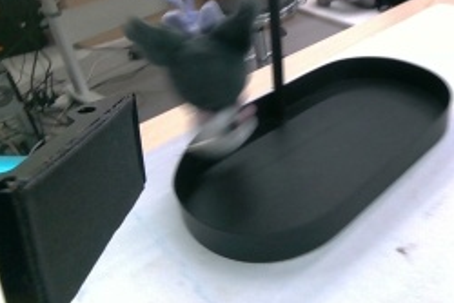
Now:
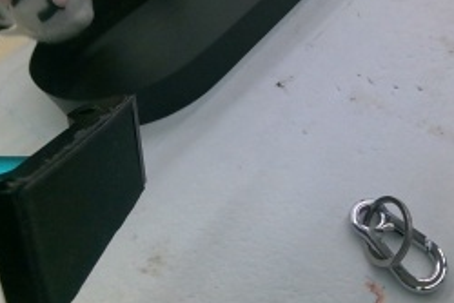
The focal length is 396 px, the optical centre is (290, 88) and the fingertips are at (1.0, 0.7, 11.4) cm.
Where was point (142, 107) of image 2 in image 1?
[266, 248]
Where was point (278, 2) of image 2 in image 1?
[399, 166]
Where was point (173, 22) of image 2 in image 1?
[292, 159]
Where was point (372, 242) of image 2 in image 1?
out of view
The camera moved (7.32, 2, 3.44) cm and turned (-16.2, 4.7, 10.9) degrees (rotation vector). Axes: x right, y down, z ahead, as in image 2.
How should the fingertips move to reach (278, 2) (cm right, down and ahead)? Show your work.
Same point in image 1: (399, 166)
Lens distortion: small
Without the rotation = (399, 166) rotated by (16.2, -4.7, -10.9) degrees = (366, 35)
Shift in x = 366 - 278 = 88 px
Pixels from centre = 366 - 290 = 76 px
Depth = (focal length * move right - pixels from centre * move ahead) / shift = (396 * 7.32 - 76 * 3.44) / 88 = (2898.72 - 261.44) / 88 = 2637.28 / 88 = 30.0 cm
Right of the camera = (x - centre x) * depth / focal length = (278 - 290) * 30.0 / 396 = -0.9 cm
Down from the camera = (y - centre y) * depth / focal length = (2 - 88) * 30.0 / 396 = -6.5 cm
From the fingertips = (right, down, depth) - fingertips = (-0.9, -6.5, 30.0) - (1.0, 0.7, 11.4) = (-1.9, -7.2, 18.6) cm
Between the fingers? no
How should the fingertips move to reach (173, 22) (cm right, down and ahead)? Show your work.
Same point in image 1: (292, 159)
Lens distortion: small
Without the rotation = (292, 159) rotated by (16.2, -4.7, -10.9) degrees = (262, 48)
Shift in x = 262 - 173 = 89 px
Pixels from centre = 262 - 290 = -28 px
Depth = (focal length * move right - pixels from centre * move ahead) / shift = (396 * 7.32 - (-28) * 3.44) / 89 = (2898.72 - (-96.32)) / 89 = 2995.04 / 89 = 33.7 cm
Right of the camera = (x - centre x) * depth / focal length = (173 - 290) * 33.7 / 396 = -10.0 cm
Down from the camera = (y - centre y) * depth / focal length = (22 - 88) * 33.7 / 396 = -5.6 cm
From the fingertips = (right, down, depth) - fingertips = (-10.0, -5.6, 33.7) - (1.0, 0.7, 11.4) = (-11.0, -6.3, 22.3) cm
Between the fingers? no
